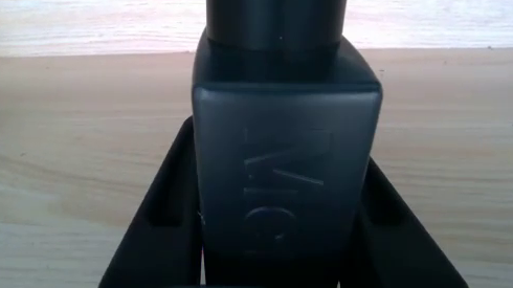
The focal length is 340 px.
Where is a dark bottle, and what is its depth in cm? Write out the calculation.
Location: (287, 94)
Edge pixels: (194, 120), (377, 120)
Size in the image = 377 − 194 = 183 px
Actual size ≈ 3.5 cm
Depth = focal length × actual size / size in the image = 340 × 3.5 / 183 = 6.5 cm
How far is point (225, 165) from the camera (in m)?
0.07
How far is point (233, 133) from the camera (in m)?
0.07
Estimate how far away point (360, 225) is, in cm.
8.2
